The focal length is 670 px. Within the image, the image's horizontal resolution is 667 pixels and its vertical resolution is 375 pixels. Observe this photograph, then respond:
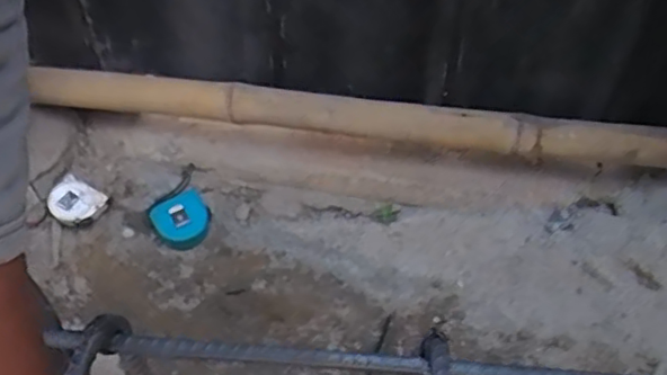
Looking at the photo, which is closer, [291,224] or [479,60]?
[479,60]

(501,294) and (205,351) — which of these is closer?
(205,351)

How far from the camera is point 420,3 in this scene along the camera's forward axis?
0.861 m

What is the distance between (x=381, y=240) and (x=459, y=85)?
245 millimetres

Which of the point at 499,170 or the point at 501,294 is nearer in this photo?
the point at 501,294

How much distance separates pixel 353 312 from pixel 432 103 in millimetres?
313

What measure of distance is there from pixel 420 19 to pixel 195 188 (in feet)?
1.352

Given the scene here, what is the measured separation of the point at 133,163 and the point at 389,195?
394 millimetres

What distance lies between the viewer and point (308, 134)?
3.288 feet

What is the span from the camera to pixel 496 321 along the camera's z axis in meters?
0.884

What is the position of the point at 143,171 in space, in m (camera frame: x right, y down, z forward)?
(-0.287, -0.024, 1.027)

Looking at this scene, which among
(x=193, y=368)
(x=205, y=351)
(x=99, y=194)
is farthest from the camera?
(x=99, y=194)

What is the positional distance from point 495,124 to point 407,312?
282 millimetres

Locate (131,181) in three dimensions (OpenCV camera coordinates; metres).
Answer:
(-0.304, -0.008, 1.022)

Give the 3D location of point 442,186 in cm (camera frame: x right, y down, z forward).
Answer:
(16.0, -0.2, 97.8)

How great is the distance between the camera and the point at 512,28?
86.4 cm

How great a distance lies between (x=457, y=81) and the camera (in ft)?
3.012

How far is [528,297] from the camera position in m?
0.911

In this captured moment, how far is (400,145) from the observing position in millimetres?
1036

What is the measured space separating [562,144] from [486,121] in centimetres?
10.7

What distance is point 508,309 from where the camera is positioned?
0.892 metres

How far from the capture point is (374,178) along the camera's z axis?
0.994 m

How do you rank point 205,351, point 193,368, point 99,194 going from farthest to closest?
point 99,194 → point 193,368 → point 205,351
